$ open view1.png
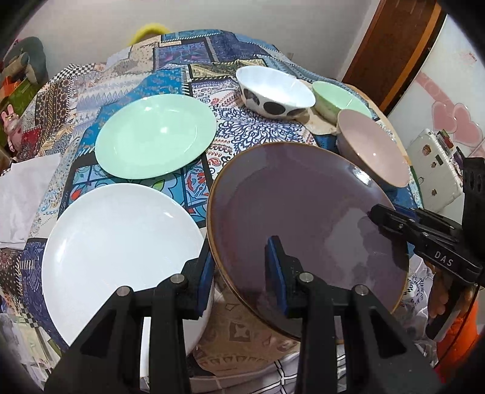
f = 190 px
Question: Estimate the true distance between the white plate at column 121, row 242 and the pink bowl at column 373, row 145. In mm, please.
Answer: approximately 406 mm

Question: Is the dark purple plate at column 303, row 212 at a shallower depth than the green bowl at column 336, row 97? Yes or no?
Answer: yes

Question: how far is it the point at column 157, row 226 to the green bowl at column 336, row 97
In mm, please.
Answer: approximately 442 mm

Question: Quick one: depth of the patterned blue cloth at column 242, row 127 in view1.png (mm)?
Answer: approximately 249 mm

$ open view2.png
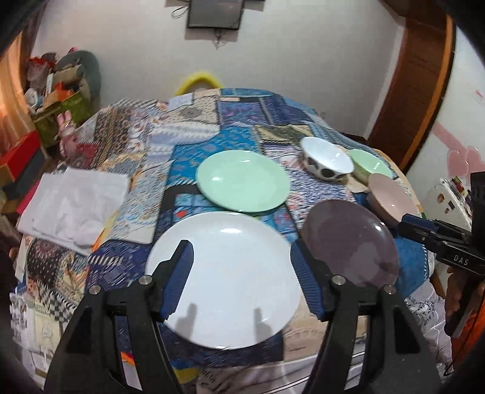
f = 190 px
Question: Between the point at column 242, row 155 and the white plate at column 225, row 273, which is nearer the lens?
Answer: the white plate at column 225, row 273

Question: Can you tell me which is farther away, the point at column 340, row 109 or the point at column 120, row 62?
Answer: the point at column 340, row 109

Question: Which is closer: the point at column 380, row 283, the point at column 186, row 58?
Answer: the point at column 380, row 283

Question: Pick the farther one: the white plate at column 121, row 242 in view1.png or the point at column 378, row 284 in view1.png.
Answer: the white plate at column 121, row 242 in view1.png

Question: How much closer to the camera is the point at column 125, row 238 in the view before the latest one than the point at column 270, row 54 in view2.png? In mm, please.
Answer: 1081 mm

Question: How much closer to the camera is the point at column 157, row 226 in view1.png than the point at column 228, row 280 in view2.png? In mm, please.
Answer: 52 mm

